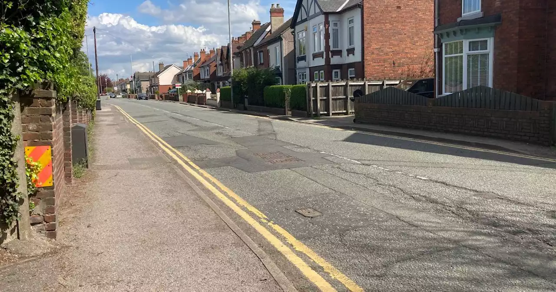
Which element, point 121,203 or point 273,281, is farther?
point 121,203

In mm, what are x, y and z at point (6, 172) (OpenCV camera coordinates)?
(-2892, 280, 4742)

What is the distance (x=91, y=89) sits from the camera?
2483cm

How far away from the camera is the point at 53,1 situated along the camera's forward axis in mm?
5355

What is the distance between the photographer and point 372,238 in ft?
17.8

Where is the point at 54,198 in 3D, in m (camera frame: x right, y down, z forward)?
(-2.71, 0.64, 5.41)

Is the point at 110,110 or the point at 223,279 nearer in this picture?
the point at 223,279

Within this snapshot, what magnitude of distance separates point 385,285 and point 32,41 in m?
4.62

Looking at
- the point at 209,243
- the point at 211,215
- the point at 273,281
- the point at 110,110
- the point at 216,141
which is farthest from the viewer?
the point at 110,110

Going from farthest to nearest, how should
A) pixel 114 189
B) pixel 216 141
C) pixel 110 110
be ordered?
1. pixel 110 110
2. pixel 216 141
3. pixel 114 189

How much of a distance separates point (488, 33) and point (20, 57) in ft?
55.9

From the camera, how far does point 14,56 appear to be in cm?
469

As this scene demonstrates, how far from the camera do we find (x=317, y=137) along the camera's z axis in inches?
624

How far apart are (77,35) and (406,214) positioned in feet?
43.8

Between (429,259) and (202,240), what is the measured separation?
267 centimetres

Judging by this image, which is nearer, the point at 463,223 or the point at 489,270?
the point at 489,270

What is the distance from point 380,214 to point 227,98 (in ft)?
128

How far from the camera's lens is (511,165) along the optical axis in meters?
9.82

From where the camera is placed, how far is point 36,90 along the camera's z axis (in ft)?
17.2

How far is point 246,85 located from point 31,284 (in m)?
33.6

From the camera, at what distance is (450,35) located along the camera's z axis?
18.8 m

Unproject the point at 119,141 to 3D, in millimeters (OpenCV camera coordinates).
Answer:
(-5979, -188, 16750)

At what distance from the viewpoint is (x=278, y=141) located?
1498 centimetres
